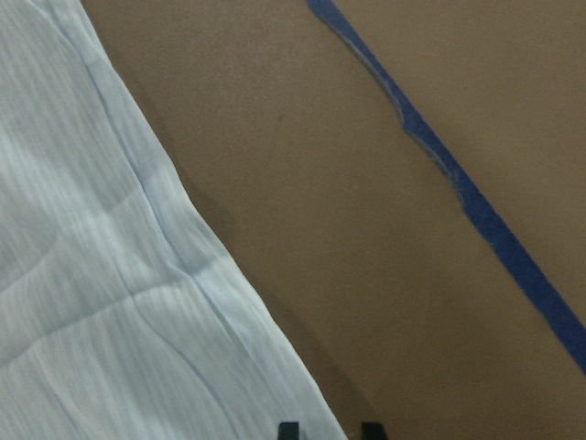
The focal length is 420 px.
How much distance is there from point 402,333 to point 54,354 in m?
0.140

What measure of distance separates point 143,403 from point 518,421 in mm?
139

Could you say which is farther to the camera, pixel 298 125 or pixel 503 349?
pixel 298 125

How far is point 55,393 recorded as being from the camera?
17.0cm

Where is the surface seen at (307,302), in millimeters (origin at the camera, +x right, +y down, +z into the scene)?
(5, 33, 167)

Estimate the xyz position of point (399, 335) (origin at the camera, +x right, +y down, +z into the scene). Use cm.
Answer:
(4.0, 4.4, 16.0)

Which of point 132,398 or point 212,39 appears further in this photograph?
point 212,39

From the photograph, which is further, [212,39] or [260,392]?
[212,39]

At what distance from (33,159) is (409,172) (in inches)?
6.51

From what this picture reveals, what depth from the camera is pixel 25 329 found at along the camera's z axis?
176mm

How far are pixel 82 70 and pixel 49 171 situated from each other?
50 millimetres

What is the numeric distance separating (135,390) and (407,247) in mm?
120

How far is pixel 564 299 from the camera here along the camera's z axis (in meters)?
0.155

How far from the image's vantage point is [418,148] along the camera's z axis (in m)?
0.172

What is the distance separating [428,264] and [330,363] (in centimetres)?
5.3

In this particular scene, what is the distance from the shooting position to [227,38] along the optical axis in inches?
7.57

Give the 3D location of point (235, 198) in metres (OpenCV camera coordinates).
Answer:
(-0.025, -0.009, 0.178)

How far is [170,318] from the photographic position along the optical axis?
0.168m

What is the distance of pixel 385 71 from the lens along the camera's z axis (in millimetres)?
180

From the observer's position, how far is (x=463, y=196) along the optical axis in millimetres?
166

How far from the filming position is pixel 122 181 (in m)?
0.183
